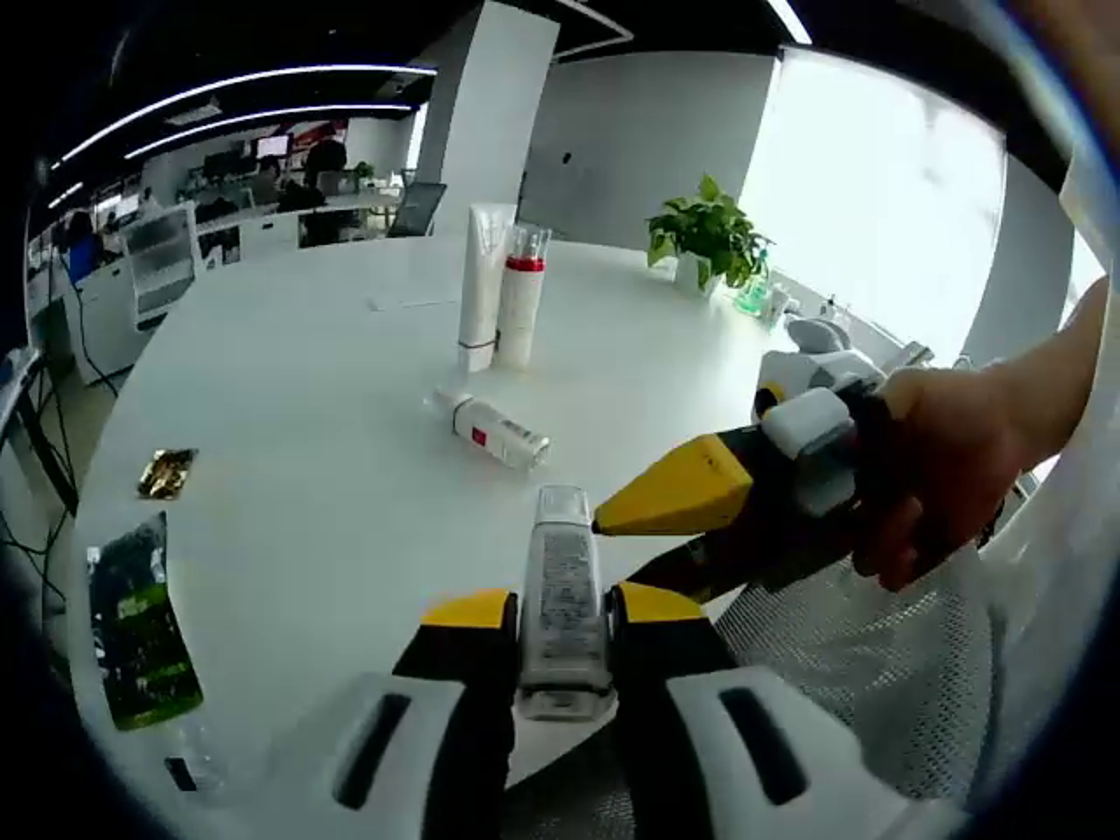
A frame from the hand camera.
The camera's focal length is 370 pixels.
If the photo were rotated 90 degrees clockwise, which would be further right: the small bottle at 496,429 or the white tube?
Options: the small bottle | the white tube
the white tube
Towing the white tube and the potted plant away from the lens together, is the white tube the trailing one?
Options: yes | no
yes
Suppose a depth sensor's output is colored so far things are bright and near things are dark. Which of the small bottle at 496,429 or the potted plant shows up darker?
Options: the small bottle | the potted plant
the small bottle
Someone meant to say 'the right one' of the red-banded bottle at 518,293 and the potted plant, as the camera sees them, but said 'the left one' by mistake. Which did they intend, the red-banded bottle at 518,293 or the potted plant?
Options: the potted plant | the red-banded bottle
the potted plant
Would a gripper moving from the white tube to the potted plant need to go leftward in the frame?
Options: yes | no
no
